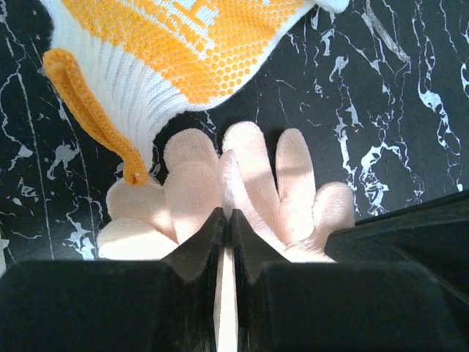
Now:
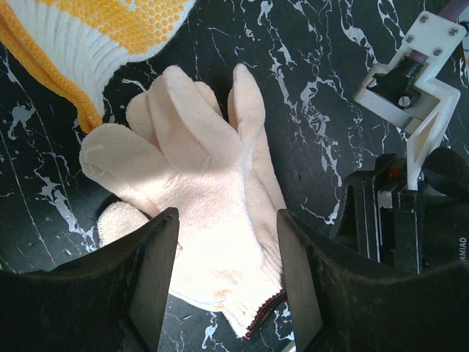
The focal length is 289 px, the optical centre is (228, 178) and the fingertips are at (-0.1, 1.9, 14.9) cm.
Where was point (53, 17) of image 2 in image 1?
[117, 59]
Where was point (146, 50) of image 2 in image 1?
[207, 100]
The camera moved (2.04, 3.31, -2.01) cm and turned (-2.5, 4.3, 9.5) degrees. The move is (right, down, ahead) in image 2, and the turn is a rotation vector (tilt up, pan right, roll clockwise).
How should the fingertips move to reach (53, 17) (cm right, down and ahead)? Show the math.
In image 1: (117, 59)
Lens distortion: small
Corrected for the turn = (117, 59) rotated by (2.5, -4.3, -9.5) degrees = (69, 63)
Parallax in y = 63 - 17 = 46 px
Pixels from centre = 63 - 178 = -115 px
Depth = (focal length * move down - pixels from centre * move ahead) / parallax = (289 * 3.31 - (-115) * (-2.01)) / 46 = (956.59 - 231.15) / 46 = 725.44 / 46 = 15.8 cm
Right of the camera: about -9.7 cm
Down from the camera: about -8.9 cm
Offset = (right, down, depth) - fingertips = (-9.7, -8.9, 15.8) - (-0.1, 1.9, 14.9) = (-9.6, -10.8, 0.9) cm
Would the fingertips close on that exact spot? no
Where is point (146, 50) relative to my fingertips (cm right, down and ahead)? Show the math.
In image 1: (207, 100)
Lens distortion: small
Corrected for the turn = (207, 100) rotated by (2.5, -4.3, -9.5) degrees = (171, 92)
Parallax in y = 92 - 50 = 42 px
Pixels from centre = 92 - 178 = -86 px
Depth = (focal length * move down - pixels from centre * move ahead) / parallax = (289 * 3.31 - (-86) * (-2.01)) / 42 = (956.59 - 172.86) / 42 = 783.73 / 42 = 18.7 cm
Right of the camera: about -5.4 cm
Down from the camera: about -8.4 cm
Offset = (right, down, depth) - fingertips = (-5.4, -8.4, 18.7) - (-0.1, 1.9, 14.9) = (-5.3, -10.3, 3.8) cm
Would the fingertips close on that exact spot? no
